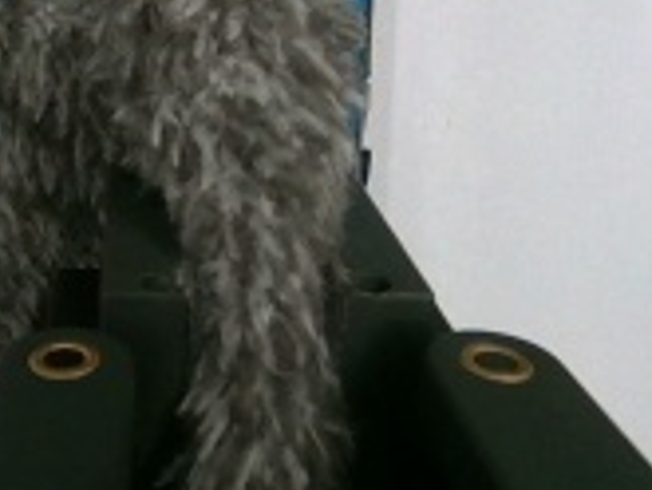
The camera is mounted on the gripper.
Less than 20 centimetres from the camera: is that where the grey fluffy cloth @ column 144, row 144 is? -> yep
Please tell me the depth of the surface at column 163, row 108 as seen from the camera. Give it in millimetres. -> about 83 millimetres
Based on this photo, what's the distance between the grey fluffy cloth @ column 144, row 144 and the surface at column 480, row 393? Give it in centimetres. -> about 3.8 centimetres
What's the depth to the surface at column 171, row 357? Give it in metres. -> about 0.077 metres
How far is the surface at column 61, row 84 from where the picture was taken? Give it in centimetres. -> about 9.4 centimetres
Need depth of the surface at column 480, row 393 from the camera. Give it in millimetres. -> about 72 millimetres
